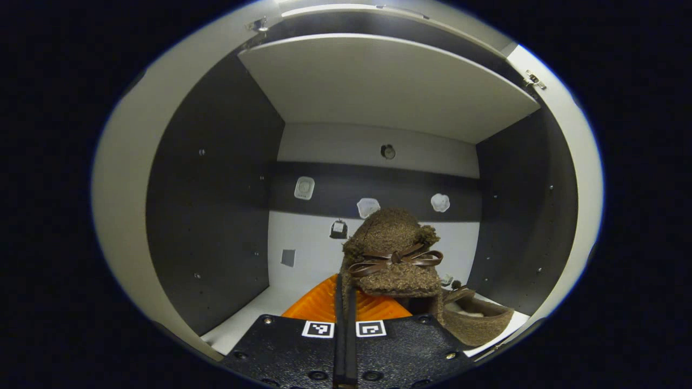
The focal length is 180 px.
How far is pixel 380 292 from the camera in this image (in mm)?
103

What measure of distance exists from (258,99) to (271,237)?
293 millimetres

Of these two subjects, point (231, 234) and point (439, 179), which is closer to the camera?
point (231, 234)

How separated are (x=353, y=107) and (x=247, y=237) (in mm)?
328

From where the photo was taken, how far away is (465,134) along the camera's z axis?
315mm

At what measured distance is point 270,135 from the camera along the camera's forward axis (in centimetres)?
28.6

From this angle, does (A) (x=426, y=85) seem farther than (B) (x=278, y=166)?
No

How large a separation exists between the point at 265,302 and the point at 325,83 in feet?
1.519

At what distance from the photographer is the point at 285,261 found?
1.011 feet

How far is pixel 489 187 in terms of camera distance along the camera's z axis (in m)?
0.302

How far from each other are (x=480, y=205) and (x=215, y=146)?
0.530 metres

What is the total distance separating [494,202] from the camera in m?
0.282

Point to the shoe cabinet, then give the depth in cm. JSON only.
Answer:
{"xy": [216, 189], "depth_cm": 16.7}

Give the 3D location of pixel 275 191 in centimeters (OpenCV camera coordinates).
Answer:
(-13.9, -1.1, 32.0)

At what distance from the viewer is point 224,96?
0.134 metres

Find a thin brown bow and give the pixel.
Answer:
(394, 259)

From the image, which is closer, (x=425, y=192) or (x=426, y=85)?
(x=426, y=85)

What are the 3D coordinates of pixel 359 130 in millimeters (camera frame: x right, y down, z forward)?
(29, -159, 342)

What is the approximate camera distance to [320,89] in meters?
0.239
